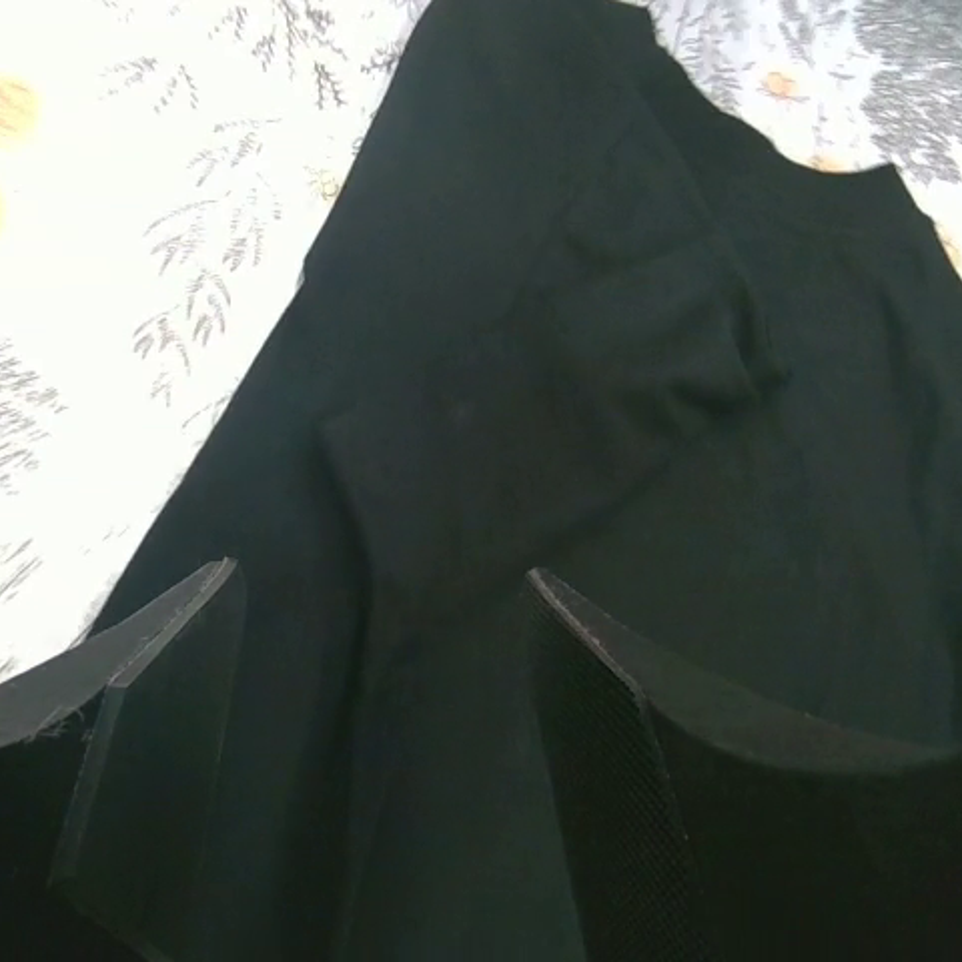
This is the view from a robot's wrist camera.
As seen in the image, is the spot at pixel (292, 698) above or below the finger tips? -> below
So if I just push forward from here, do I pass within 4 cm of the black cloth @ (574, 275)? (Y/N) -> N
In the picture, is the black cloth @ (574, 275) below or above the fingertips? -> above
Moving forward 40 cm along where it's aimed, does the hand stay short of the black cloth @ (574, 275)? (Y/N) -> N
